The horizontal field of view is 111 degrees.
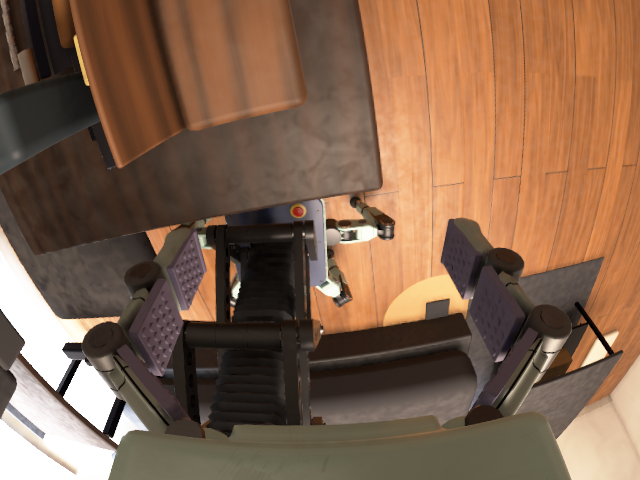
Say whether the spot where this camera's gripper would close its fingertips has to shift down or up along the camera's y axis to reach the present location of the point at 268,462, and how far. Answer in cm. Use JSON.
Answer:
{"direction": "down", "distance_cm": 3.2}

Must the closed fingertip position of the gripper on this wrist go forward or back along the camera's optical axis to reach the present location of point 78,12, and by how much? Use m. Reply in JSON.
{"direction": "forward", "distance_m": 0.032}

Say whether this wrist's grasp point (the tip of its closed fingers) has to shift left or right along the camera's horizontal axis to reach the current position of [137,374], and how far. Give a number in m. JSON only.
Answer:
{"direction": "left", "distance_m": 0.048}

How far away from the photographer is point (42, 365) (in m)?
1.486

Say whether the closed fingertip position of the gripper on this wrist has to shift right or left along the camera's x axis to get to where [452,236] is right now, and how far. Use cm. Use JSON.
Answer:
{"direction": "right", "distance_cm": 5.4}

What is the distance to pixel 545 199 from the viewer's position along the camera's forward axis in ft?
4.225

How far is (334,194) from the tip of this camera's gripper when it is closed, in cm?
32.6

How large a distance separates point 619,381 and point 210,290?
436.9 centimetres

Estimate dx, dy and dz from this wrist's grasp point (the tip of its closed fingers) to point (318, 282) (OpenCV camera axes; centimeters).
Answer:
(-0.7, 14.5, 99.6)

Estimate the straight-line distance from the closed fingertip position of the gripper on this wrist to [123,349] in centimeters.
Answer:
8.9

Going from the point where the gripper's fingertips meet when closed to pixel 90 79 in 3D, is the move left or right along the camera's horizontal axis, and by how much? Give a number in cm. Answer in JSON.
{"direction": "left", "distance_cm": 18.9}

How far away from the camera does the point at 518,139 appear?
1.144m

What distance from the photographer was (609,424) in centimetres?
237.8

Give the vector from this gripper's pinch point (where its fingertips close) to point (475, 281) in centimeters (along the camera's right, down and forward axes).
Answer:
(5.8, 1.4, -2.3)

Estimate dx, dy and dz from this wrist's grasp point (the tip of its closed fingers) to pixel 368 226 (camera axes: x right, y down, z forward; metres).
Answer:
(0.155, -0.045, 0.922)

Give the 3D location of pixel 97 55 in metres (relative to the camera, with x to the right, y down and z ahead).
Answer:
(-0.186, -0.154, 0.203)

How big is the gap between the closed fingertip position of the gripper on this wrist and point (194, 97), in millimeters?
266

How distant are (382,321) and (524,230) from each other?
852 mm

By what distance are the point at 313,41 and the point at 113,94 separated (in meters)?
0.236

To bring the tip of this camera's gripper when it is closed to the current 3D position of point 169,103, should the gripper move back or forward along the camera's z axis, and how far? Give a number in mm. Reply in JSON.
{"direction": "forward", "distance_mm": 169}
